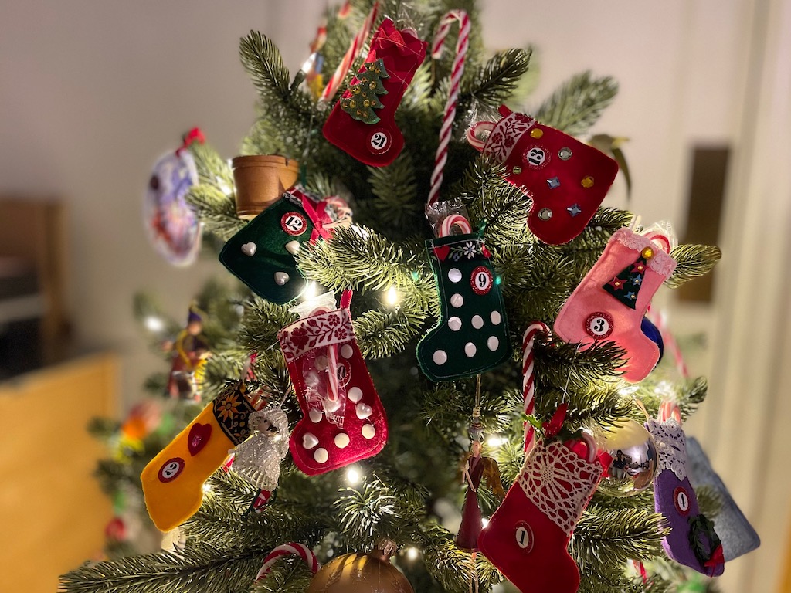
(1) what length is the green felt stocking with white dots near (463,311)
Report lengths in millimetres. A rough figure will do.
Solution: 101
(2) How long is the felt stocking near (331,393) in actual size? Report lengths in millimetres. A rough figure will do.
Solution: 110
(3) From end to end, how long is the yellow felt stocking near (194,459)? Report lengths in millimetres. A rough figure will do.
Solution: 115
